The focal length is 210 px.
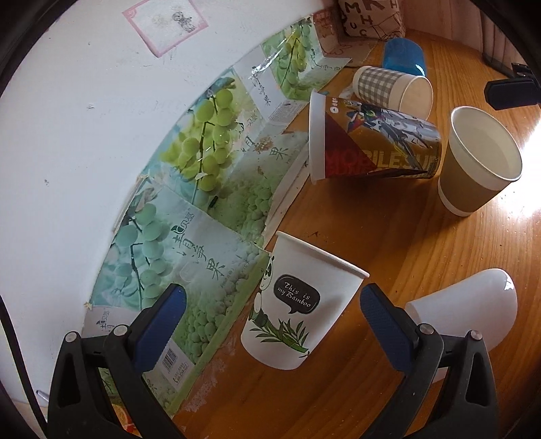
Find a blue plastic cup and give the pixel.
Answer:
(404, 56)

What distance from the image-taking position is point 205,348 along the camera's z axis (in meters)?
0.19

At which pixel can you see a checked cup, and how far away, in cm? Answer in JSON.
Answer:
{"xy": [392, 88], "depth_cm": 14.9}

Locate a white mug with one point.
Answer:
(473, 304)

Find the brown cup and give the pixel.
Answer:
(477,162)

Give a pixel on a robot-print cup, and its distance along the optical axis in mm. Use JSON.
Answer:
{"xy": [372, 142], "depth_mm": 132}

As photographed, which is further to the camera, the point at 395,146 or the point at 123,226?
the point at 123,226

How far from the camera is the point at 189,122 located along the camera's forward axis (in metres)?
0.18

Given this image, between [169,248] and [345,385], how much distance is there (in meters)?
0.23

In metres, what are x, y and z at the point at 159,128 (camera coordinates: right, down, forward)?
(-0.106, -0.092, 0.162)

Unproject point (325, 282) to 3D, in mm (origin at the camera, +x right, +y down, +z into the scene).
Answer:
(30, 32, 110)

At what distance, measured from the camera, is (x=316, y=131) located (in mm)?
137

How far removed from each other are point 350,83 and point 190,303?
1.242ft

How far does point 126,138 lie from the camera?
0.14m

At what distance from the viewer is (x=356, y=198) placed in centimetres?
18.6

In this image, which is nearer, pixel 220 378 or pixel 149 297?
pixel 220 378

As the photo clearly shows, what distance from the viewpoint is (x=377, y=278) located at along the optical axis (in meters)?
0.15

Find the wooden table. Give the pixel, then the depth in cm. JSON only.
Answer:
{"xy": [389, 243], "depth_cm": 15.9}

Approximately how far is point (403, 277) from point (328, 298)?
0.278 feet

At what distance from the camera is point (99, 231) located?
147mm

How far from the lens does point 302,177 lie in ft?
0.71

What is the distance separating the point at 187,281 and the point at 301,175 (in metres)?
0.18

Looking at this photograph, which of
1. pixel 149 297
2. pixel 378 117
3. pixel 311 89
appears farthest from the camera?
pixel 311 89
